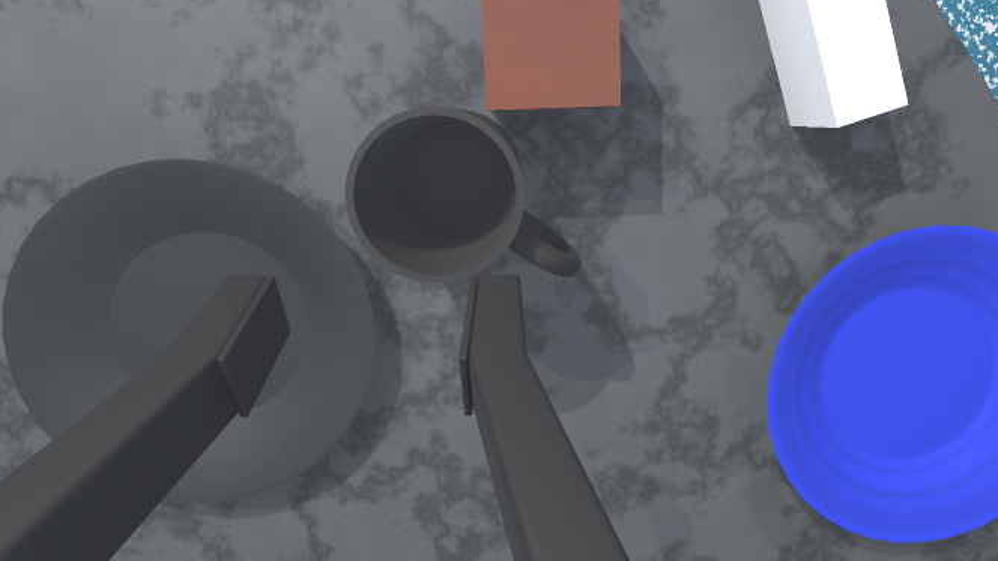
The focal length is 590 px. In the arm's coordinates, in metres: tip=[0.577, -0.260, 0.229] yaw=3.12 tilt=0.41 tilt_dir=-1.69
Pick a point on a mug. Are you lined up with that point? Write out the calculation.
Mug: at (447, 199)
Going straight down, the gripper lands at: (454, 197)
Error right in the picture ≈ -0.004 m
Error up in the picture ≈ -0.001 m
Picture right, in the arm's axes = (cos(yaw), sin(yaw)) = (cos(3.12), sin(3.12)) = (-1.000, 0.022)
Picture up, in the arm's axes = (-sin(yaw), cos(yaw)) = (-0.022, -1.000)
Move = error right × picture right + error up × picture up = -0.004 × (-1.000, 0.022) + (-0.001) × (-0.022, -1.000) = (0.004, 0.001) m
New position = tip + move = (0.577, -0.260) + (0.004, 0.001) = (0.581, -0.259) m
Distance to move = √(0.004² + 0.001²) = 0.004 m
Lined up (within 0.02 m)? 0.004 < 0.02, so yes
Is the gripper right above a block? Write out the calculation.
Block: at (550, 36)
Going straight down, the gripper lands at: (454, 197)
Error right in the picture ≈ 0.046 m
Error up in the picture ≈ 0.074 m
Picture right, in the arm's axes = (cos(yaw), sin(yaw)) = (cos(3.12), sin(3.12)) = (-1.000, 0.022)
Picture up, in the arm's axes = (-sin(yaw), cos(yaw)) = (-0.022, -1.000)
Move = error right × picture right + error up × picture up = 0.046 × (-1.000, 0.022) + 0.074 × (-0.022, -1.000) = (-0.048, -0.073) m
New position = tip + move = (0.577, -0.260) + (-0.048, -0.073) = (0.529, -0.333) m
Distance to move = √((-0.048)² + (-0.073)²) = 0.087 m
Lined up (within 0.02 m)? 0.087 ≥ 0.02, so no
